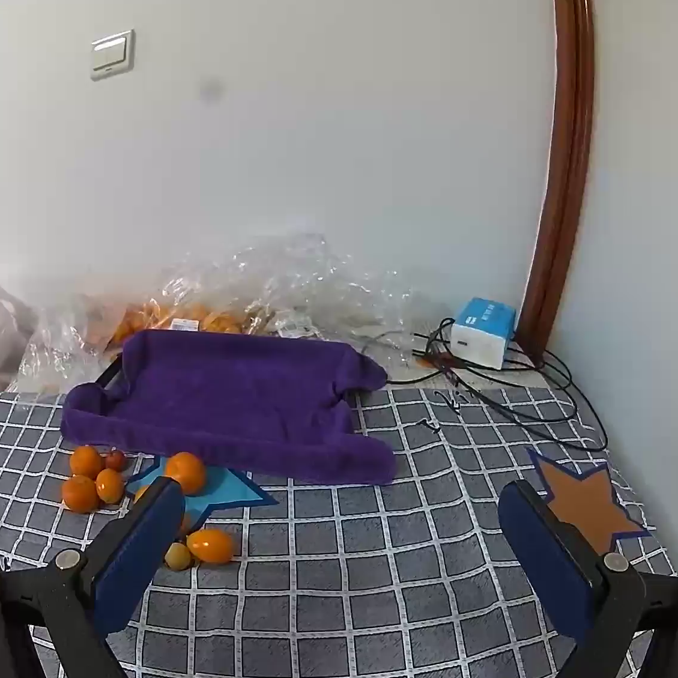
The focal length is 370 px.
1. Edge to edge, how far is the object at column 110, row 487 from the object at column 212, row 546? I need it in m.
0.099
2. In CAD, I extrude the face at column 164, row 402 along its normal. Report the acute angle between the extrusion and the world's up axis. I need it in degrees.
1
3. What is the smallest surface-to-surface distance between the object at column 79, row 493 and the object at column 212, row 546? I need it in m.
0.116
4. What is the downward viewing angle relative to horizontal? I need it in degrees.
30
